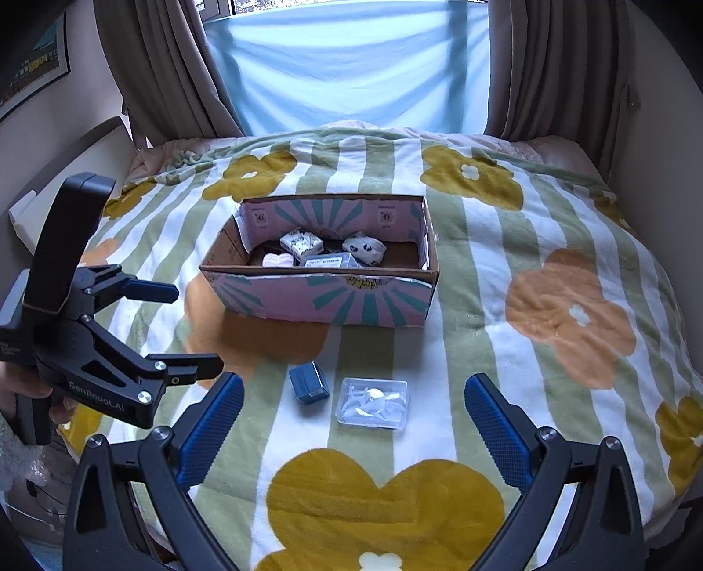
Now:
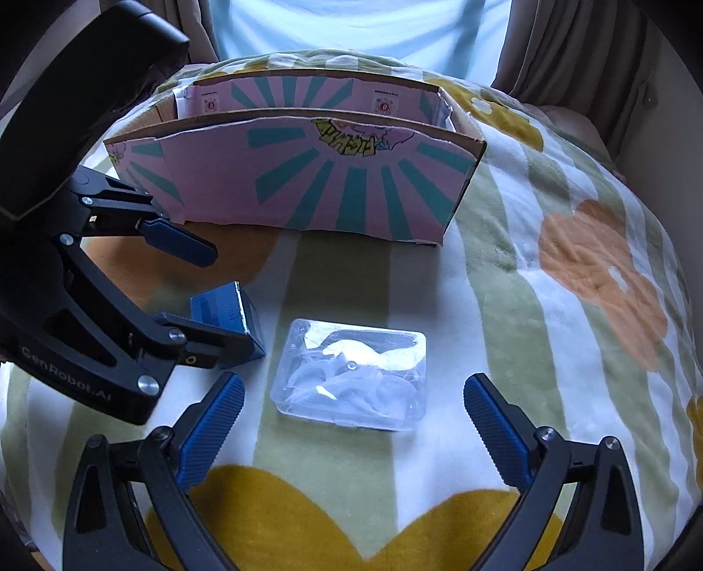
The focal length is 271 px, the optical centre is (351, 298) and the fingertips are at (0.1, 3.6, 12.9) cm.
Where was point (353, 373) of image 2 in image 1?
[373, 402]
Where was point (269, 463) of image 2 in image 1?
[335, 445]
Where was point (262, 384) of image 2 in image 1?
[329, 409]
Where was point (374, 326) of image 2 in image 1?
[383, 378]
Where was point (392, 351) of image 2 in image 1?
[393, 390]
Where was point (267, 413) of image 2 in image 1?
[333, 422]
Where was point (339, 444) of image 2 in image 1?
[367, 435]
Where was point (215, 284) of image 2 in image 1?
[297, 360]
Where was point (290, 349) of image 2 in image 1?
[343, 392]
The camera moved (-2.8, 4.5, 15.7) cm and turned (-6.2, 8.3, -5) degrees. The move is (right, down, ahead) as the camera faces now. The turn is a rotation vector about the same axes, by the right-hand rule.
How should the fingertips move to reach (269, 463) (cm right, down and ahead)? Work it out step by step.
In image 1: (335, 445)
Lens distortion: too large to triangulate
Depth ≈ 11.1 cm
Right of the camera ≈ -4.0 cm
Down from the camera ≈ 8.1 cm
From the fingertips = (right, down, depth) − fingertips = (-4.0, 8.1, 11.1) − (0.1, 3.6, 12.9) = (-4.1, 4.5, -1.8) cm
Would closing now pinch that exact spot? no
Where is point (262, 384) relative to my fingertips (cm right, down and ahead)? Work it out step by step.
In image 1: (329, 409)
Lens distortion: too large to triangulate
Depth ≈ 14.4 cm
Right of the camera ≈ -5.2 cm
Down from the camera ≈ 5.0 cm
From the fingertips = (right, down, depth) − fingertips = (-5.2, 5.0, 14.4) − (0.1, 3.6, 12.9) = (-5.3, 1.4, 1.5) cm
Would closing now pinch that exact spot? no
